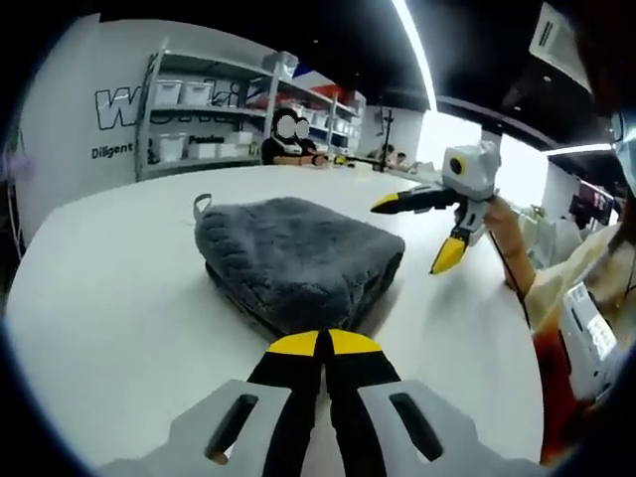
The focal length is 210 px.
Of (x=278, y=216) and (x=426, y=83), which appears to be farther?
(x=426, y=83)

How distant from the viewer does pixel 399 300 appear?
229 millimetres

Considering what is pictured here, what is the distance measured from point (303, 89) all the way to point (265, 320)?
134.62 inches

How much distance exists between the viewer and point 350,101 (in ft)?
14.633

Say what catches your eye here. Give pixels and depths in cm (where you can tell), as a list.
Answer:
- round white table (109, 288)
- person (289, 144): 159.5 cm
- grey fluffy towel (298, 258): 16.3 cm

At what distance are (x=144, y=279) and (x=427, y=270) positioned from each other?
395 millimetres

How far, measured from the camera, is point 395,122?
536.0 centimetres

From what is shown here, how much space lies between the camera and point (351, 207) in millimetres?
567

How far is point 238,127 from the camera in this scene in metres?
2.576

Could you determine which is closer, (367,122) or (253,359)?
(253,359)

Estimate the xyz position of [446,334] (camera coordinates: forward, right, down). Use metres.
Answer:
(0.180, 0.133, 0.102)

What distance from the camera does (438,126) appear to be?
4684 millimetres

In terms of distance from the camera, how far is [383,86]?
172.16 inches

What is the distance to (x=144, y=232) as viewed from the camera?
273mm

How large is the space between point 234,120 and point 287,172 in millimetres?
2228

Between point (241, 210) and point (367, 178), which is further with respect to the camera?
point (367, 178)

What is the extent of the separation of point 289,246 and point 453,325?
20.0cm

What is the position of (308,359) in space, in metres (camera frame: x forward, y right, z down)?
(0.083, -0.006, 0.053)
